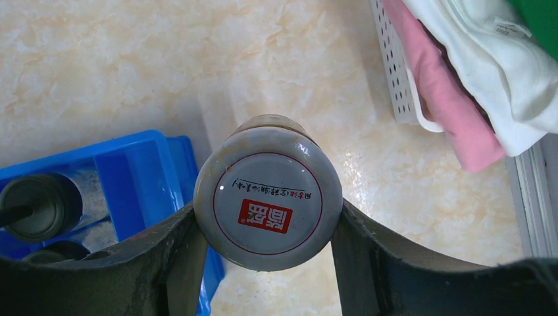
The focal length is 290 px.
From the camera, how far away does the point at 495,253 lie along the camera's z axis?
1.144 ft

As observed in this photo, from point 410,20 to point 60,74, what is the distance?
40.7 cm

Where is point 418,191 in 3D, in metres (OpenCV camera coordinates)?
(0.171, 0.039, 0.348)

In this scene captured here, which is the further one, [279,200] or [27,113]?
[27,113]

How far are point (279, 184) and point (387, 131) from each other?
0.271 metres

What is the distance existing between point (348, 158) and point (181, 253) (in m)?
0.282

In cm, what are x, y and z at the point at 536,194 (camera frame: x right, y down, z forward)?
(30.7, 4.1, 33.6)

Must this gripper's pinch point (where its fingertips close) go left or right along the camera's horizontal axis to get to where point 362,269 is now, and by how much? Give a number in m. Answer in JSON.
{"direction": "right", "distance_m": 0.031}

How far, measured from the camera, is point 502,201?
13.55 inches

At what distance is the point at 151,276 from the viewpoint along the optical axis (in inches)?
2.86

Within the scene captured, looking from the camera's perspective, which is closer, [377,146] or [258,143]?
[258,143]

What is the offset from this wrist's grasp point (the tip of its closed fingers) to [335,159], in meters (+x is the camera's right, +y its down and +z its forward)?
(0.074, -0.021, 0.202)

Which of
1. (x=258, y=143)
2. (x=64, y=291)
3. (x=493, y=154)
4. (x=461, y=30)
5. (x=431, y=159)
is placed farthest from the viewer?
(x=431, y=159)

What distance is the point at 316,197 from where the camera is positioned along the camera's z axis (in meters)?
0.115

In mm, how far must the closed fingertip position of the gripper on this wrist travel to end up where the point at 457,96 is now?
196

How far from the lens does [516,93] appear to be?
0.748ft

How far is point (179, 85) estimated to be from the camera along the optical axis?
0.354 meters

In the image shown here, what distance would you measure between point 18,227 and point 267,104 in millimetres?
272

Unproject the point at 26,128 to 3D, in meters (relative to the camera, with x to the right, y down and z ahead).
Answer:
(-0.330, -0.041, 0.367)

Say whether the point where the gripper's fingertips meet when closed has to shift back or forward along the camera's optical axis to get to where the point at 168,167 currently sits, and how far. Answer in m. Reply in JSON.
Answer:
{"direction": "forward", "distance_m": 0.125}

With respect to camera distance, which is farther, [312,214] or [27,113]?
[27,113]

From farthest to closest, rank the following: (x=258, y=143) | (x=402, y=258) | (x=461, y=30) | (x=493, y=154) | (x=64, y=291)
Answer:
(x=493, y=154)
(x=461, y=30)
(x=258, y=143)
(x=402, y=258)
(x=64, y=291)

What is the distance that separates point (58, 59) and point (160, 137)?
0.216 meters

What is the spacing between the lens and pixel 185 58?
351mm

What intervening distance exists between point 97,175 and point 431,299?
0.358 m

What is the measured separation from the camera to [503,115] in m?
0.233

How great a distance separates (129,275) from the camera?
2.42 inches
